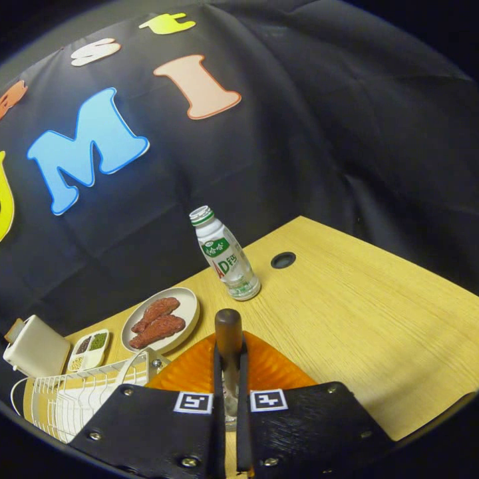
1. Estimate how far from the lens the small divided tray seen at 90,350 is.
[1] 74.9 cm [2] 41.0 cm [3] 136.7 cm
2
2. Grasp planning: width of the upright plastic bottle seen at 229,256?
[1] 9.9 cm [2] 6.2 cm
2
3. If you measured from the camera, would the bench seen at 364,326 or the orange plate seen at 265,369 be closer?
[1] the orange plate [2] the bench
1
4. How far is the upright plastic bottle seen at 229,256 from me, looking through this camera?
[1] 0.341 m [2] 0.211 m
1
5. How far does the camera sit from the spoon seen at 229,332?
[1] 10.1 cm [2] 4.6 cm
1
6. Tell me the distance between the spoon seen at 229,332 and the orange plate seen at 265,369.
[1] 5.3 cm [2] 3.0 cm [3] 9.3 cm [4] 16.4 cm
2
